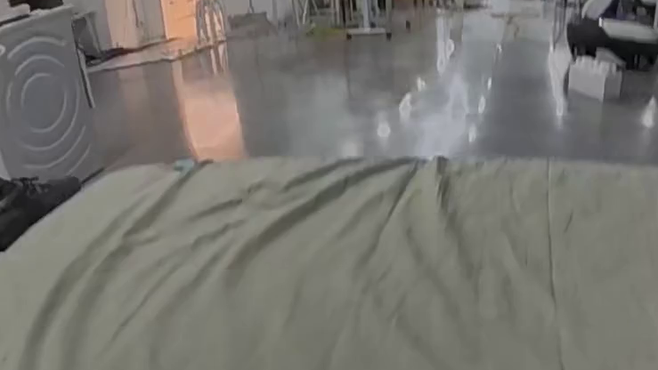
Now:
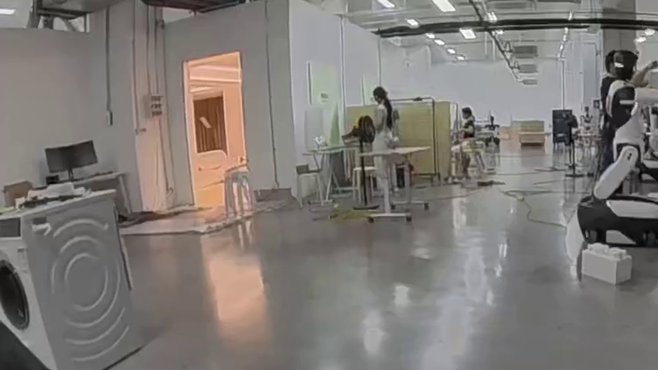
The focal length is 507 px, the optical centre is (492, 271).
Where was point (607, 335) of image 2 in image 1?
[592, 145]
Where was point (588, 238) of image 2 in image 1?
[577, 54]
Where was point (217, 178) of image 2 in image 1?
[190, 9]
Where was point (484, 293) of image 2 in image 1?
[467, 111]
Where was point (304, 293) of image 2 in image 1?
[274, 105]
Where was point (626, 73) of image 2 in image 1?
out of view
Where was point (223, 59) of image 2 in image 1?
out of view
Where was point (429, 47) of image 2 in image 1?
out of view
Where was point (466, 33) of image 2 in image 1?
out of view
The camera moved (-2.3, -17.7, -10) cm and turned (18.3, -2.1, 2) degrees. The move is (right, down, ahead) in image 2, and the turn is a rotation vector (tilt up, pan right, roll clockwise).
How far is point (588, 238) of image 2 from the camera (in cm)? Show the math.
In image 1: (577, 54)
Lens distortion: too large to triangulate
Depth ~ 400.0 cm
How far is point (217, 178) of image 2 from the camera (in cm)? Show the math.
In image 1: (190, 9)
Lens distortion: too large to triangulate
Depth ~ 661.6 cm
